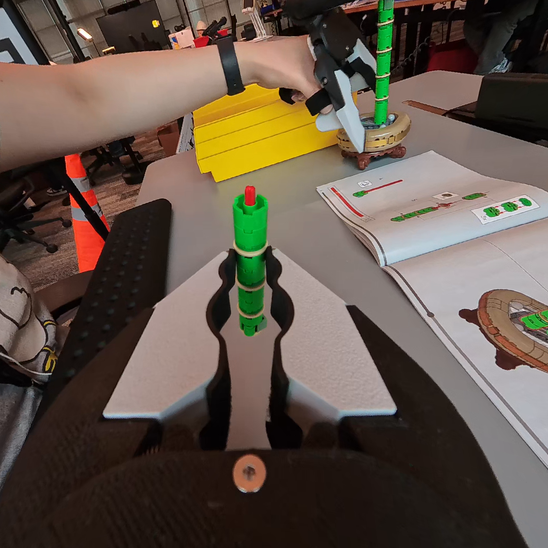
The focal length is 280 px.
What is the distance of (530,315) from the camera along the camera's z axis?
220 mm

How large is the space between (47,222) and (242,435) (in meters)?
2.739

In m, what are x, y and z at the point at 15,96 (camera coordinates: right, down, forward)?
(-0.286, -0.195, 0.295)

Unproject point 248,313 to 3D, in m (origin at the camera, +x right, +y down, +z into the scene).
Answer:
(-0.016, 0.024, 0.171)

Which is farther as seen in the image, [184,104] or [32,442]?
[184,104]

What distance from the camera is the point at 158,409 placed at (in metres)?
0.062

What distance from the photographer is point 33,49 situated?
61.9 cm

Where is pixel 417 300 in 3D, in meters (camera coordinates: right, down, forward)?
(0.118, 0.023, 0.246)

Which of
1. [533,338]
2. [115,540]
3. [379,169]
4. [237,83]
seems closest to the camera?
[115,540]

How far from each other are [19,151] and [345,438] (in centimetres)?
44.5

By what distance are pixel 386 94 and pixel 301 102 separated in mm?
136

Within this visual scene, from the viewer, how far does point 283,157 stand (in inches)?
20.54

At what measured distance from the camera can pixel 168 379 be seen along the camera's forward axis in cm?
6.9

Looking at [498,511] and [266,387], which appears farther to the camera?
[266,387]

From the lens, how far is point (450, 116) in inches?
20.81

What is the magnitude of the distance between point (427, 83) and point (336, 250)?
60.5 cm

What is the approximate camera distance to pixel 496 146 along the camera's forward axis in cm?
40.7

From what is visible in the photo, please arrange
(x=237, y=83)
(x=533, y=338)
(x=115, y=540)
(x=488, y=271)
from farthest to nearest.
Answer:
(x=237, y=83) → (x=488, y=271) → (x=533, y=338) → (x=115, y=540)

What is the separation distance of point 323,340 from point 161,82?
420 millimetres

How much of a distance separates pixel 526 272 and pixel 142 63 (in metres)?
0.472

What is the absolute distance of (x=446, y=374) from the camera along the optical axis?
20.1 cm

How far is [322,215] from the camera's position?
37.2cm
